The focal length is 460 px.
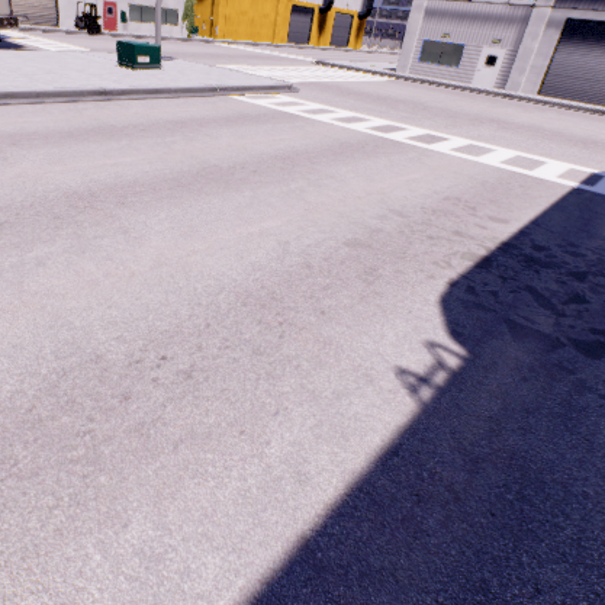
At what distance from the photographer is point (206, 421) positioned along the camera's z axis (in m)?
3.50

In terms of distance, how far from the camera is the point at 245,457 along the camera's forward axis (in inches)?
130

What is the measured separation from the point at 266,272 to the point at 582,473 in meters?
3.52

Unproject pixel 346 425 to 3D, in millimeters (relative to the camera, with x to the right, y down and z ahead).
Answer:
(312, 952, 3765)

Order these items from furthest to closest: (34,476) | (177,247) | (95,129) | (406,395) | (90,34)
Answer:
(90,34) → (95,129) → (177,247) → (406,395) → (34,476)

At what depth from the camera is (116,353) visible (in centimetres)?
393

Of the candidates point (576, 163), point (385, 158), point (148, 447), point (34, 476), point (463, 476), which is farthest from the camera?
point (576, 163)

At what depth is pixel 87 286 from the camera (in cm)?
471

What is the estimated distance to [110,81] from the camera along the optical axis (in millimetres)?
14874

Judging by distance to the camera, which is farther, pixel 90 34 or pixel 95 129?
pixel 90 34

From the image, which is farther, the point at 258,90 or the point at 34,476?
the point at 258,90

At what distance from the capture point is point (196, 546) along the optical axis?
271cm

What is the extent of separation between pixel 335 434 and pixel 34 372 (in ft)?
8.06

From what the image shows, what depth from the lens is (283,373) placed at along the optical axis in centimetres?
414

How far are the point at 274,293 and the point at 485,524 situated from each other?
2924 millimetres

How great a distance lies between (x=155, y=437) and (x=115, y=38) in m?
42.9

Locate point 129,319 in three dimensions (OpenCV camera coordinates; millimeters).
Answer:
(-1700, 166, 4367)

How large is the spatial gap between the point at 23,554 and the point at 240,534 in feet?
3.96

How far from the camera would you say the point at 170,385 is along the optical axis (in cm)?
374

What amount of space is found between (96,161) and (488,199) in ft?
25.7

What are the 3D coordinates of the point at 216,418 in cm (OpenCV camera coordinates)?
(-67, 88, 355)

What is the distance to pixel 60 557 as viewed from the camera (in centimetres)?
248

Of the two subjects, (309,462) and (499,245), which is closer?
(309,462)
